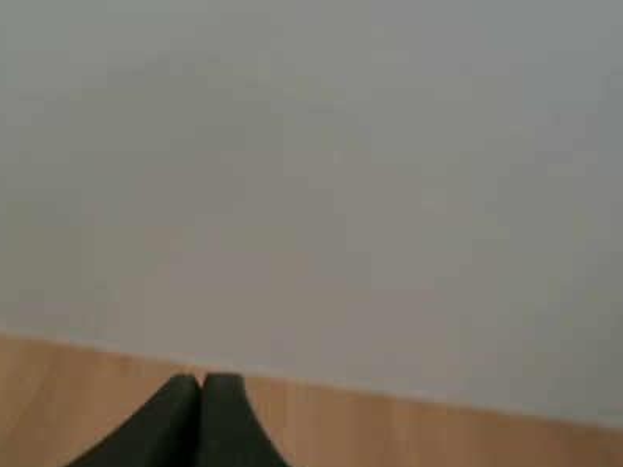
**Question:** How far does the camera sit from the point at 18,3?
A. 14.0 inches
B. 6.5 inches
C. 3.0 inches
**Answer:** A.

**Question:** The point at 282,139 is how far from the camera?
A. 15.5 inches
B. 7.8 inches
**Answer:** A.

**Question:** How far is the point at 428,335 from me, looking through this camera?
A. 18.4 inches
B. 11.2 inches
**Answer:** A.

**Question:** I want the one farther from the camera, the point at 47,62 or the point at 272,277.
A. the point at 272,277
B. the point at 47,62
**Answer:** A.

